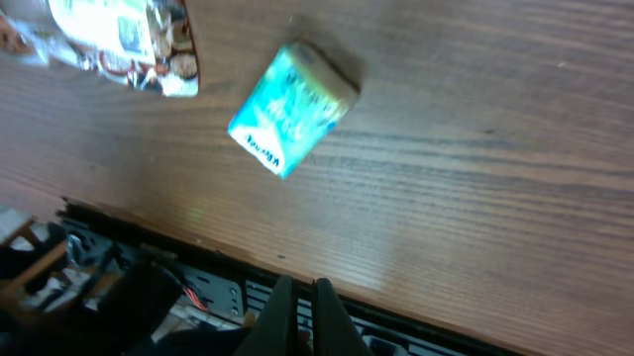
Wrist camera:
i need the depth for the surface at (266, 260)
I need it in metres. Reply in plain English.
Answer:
In camera coordinates, the surface at (266, 260) has a depth of 0.331 metres.
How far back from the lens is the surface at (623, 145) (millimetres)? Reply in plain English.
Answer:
In this image, the depth of the surface at (623, 145) is roughly 168 millimetres.
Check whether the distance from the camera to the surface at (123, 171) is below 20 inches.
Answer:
yep
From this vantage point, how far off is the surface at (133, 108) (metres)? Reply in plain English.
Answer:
Measured from the camera, the surface at (133, 108) is 0.266 metres away.
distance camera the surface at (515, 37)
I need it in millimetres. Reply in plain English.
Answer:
Along the camera's viewing axis, the surface at (515, 37) is 156 millimetres out.
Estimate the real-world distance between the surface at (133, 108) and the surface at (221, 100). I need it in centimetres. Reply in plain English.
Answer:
The estimated distance from the surface at (221, 100) to the surface at (133, 108) is 9.0 centimetres.
